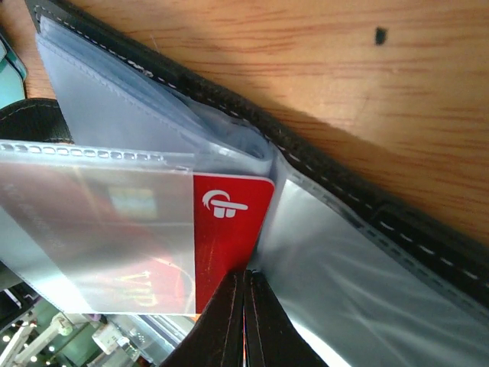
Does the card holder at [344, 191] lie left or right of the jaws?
Confirmed: right.
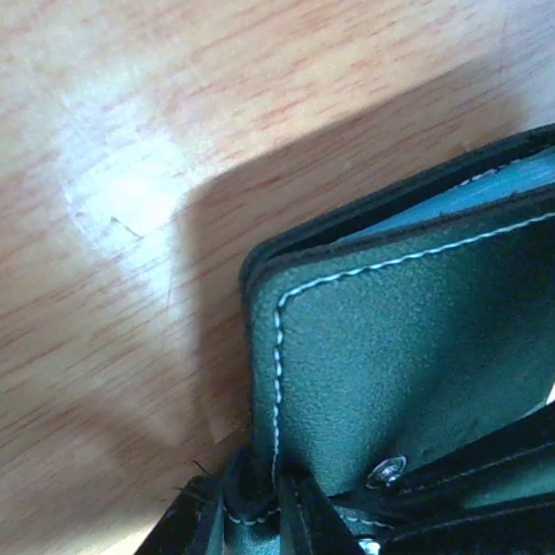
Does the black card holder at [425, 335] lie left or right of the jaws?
Confirmed: right.
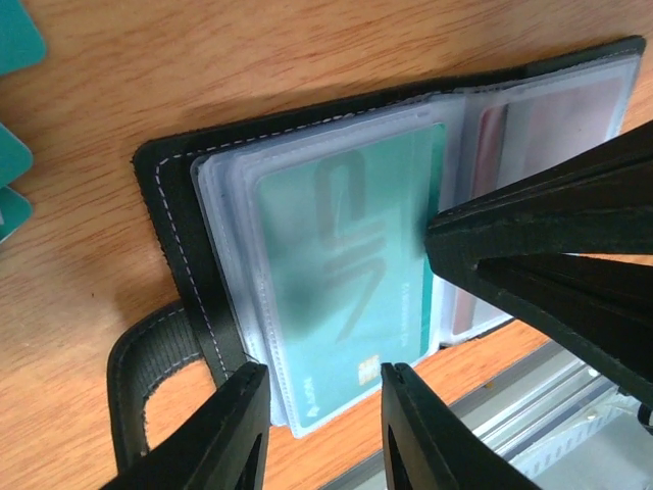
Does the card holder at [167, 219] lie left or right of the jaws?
Confirmed: left.
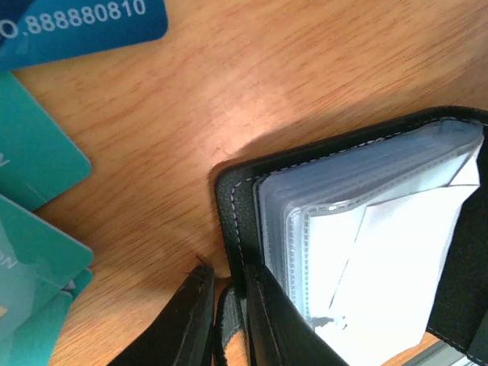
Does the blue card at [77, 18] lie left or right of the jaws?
Confirmed: left.
